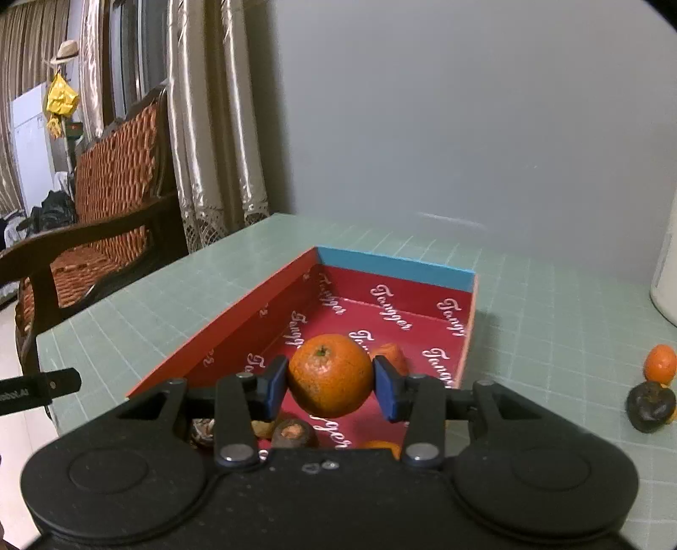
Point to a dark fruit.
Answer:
(650, 406)

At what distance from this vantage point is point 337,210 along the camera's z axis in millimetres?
649

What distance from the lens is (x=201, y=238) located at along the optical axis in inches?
27.02

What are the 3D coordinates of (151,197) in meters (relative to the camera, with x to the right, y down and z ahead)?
(-0.489, -0.245, 0.738)

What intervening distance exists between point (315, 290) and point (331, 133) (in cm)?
39.0

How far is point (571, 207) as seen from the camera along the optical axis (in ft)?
1.204

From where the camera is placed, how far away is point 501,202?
44.1 centimetres

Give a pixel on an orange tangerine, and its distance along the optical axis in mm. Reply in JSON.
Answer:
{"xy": [331, 375], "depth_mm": 116}

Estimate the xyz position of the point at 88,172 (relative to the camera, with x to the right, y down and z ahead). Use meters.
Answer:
(-1.332, -0.631, 1.269)

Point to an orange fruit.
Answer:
(660,364)

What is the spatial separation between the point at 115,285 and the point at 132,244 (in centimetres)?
20.5

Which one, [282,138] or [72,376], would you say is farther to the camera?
[282,138]

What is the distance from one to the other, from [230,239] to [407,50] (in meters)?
0.464

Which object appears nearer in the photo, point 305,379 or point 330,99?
point 305,379

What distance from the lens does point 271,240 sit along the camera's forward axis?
530mm

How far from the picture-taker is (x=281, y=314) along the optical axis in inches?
11.65

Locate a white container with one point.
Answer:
(667, 271)

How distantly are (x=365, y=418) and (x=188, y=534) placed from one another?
0.608 ft

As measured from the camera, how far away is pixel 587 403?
18.1 cm

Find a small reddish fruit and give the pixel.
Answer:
(392, 356)

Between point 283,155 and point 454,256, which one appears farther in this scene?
point 283,155

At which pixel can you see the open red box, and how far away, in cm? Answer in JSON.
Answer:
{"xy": [237, 326], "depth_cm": 24.4}

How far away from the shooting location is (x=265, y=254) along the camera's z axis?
0.476 m
